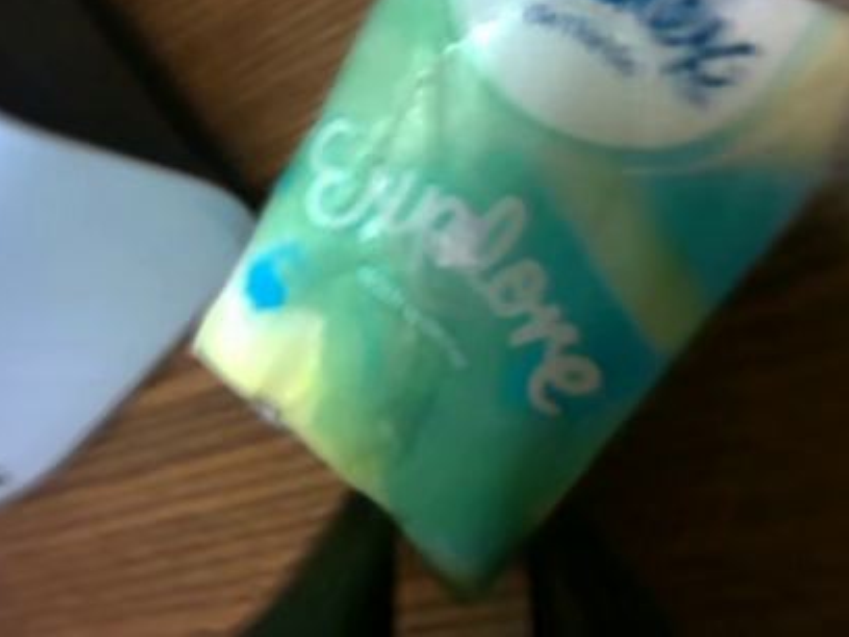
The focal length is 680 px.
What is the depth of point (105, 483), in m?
0.13
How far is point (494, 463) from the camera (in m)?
0.07
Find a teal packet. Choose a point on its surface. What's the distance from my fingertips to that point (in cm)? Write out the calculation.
Where the fingertips would meet: at (481, 507), depth ≈ 9.5 cm
Teal packet: at (569, 146), depth ≈ 6.3 cm
Forward = object depth − fingertip depth = 6.3 − 9.5 = -3.2 cm
Right of the fingertips ≈ 0.8 cm
Down from the fingertips ≈ -4.5 cm
Straight-line distance = √(forward² + right² + down²) = √((-3.2)² + 0.8² + (-4.5)²) = 5.6 cm
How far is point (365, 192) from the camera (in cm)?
7.1
